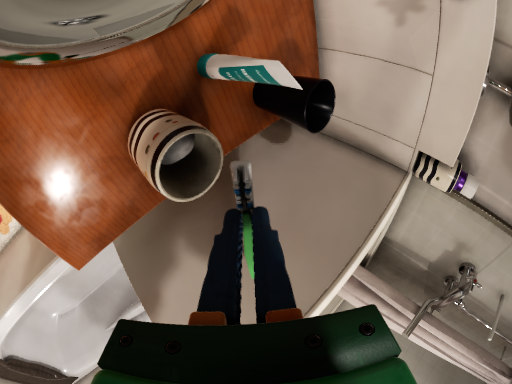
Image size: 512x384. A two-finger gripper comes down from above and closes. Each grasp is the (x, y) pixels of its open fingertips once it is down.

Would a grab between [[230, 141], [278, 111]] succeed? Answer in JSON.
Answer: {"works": false, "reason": "misses"}

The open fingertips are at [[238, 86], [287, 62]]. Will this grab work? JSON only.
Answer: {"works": true}

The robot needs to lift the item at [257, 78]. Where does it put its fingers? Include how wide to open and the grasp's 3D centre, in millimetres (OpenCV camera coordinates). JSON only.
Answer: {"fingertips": [[262, 94], [268, 53]], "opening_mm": 41, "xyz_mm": [9, -111, 193]}

